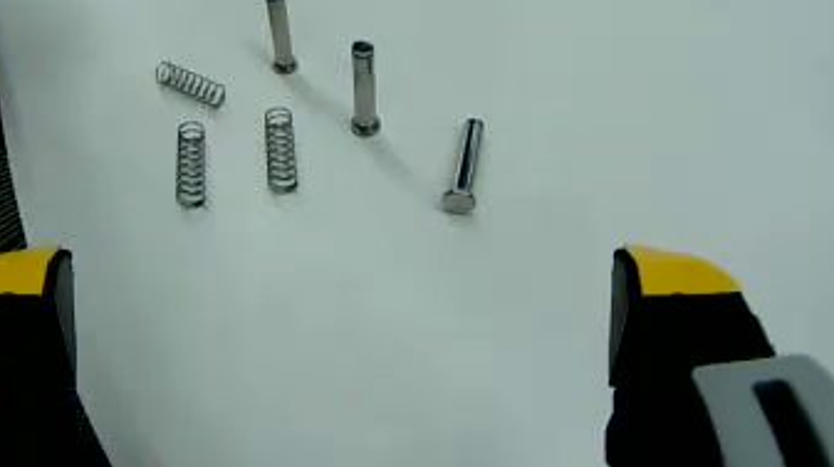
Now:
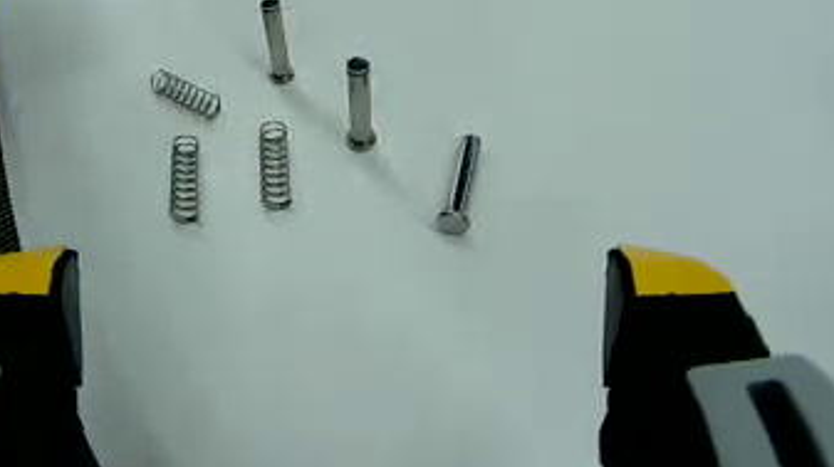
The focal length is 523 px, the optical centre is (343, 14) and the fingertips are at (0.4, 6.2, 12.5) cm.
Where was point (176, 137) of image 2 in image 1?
[182, 123]
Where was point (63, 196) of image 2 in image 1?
[66, 185]
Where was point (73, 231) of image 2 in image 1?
[74, 220]
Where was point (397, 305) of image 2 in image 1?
[404, 286]
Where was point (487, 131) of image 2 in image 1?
[489, 116]
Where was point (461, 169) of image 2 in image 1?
[465, 151]
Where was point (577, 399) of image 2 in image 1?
[583, 394]
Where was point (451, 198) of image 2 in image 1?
[456, 179]
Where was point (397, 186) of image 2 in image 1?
[401, 169]
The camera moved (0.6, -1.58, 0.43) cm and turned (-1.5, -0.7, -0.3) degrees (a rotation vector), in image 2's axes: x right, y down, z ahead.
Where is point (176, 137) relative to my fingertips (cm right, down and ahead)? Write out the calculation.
In image 1: (182, 123)
Lens distortion: small
With the camera's turn undone = (182, 123) rotated by (1.5, 0.7, 0.3) degrees = (189, 108)
Shift in y = 108 − 137 = -29 px
Pixels from centre = 108 − 14 = 94 px
Depth = (focal length × move down − pixels from centre × move ahead) / shift = (523 × (-1.58) − 94 × 0.43) / (-29) = (-826.34 − 40.42) / (-29) = -866.76 / (-29) = 29.9 cm
Right of the camera ≈ -10.0 cm
Down from the camera ≈ 7.4 cm
From the fingertips = (right, down, depth) − fingertips = (-10.0, 7.4, 29.9) − (0.4, 6.2, 12.5) = (-10.4, 1.2, 17.4) cm
If I closed now, would that point be between the fingertips? no
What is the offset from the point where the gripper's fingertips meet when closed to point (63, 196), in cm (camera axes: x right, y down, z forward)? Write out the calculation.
In image 1: (66, 185)
Lens distortion: too large to triangulate
Depth by eye ≈ 26.5 cm
Right of the camera ≈ -16.6 cm
Down from the camera ≈ 10.8 cm
From the fingertips = (right, down, depth) − fingertips = (-16.6, 10.8, 26.5) − (0.4, 6.2, 12.5) = (-17.0, 4.6, 14.0) cm
If I closed now, would that point be between the fingertips? no
